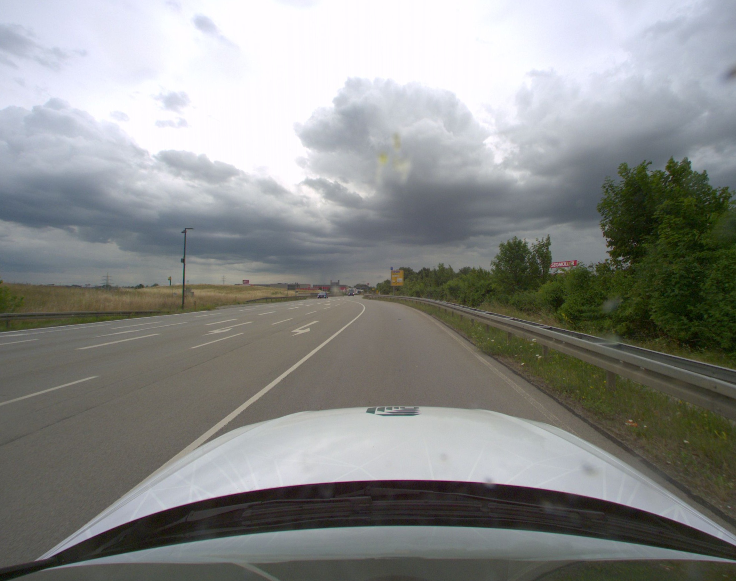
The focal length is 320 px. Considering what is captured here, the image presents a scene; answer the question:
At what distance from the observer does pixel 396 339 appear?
9539 mm

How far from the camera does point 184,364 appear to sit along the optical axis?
7154mm

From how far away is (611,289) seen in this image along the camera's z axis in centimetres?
1022

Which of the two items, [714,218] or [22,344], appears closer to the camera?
[714,218]

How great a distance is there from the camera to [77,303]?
24433 mm

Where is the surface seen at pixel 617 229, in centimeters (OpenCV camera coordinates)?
(859, -208, 1051)

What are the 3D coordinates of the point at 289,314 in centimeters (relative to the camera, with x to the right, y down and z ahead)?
(-508, 155, 2155)

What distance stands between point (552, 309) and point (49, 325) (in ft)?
80.1

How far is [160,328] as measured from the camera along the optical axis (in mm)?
14940

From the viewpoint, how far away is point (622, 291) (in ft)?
31.6

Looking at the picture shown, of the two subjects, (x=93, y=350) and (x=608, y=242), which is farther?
(x=608, y=242)

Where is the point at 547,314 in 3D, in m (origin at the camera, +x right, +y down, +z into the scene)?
(7.54, 1.01, 13.08)

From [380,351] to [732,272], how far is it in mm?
7991

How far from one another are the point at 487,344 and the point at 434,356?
135cm

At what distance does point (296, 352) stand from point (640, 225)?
11.7 metres

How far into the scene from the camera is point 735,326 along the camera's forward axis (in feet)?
20.2

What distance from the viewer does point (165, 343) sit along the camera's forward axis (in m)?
10.5

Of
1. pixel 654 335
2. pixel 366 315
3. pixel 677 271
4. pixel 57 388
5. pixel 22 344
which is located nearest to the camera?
pixel 57 388

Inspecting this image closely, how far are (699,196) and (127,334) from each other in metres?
20.1

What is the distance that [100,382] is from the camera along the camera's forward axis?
19.4ft

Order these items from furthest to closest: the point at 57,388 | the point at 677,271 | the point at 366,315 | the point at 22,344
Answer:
the point at 366,315 → the point at 22,344 → the point at 677,271 → the point at 57,388

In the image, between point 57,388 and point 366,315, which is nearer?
point 57,388

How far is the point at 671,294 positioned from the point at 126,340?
15977 mm
